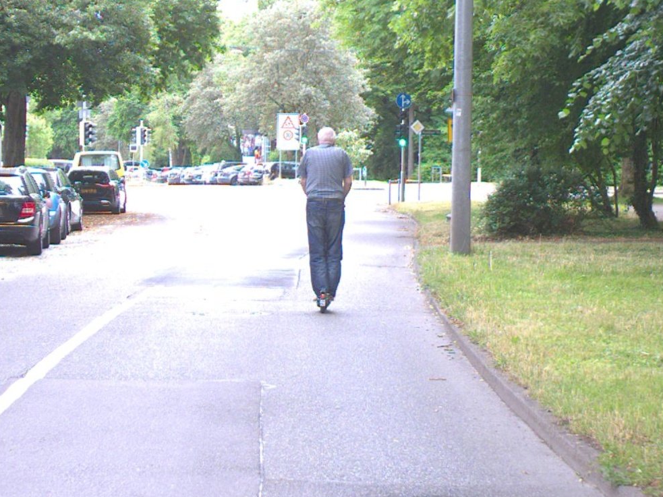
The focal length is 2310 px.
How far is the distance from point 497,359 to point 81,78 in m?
43.4

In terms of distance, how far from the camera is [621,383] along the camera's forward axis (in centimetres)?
1523

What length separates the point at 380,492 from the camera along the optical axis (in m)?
11.2

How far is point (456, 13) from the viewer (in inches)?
1599

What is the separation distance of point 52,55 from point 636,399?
4392cm

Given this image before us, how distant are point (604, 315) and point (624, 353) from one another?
408 centimetres

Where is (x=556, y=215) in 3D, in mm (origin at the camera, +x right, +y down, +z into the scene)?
(4459, -655, 46123)

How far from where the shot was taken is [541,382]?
15.3 metres

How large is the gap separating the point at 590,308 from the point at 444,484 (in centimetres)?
1145

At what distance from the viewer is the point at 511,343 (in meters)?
18.3

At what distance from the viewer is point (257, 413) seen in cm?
1446

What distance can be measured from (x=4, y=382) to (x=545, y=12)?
22.0 m

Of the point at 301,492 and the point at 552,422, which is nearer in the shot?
the point at 301,492

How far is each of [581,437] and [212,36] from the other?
56.4 metres

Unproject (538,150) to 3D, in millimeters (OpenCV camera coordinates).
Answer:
(4612, -2181, 51660)

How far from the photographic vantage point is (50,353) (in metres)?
18.3

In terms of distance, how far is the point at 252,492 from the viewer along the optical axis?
10906 mm

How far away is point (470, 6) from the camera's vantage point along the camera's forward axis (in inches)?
1598

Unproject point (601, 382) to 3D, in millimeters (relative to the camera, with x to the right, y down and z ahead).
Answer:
(1766, 871, 15246)
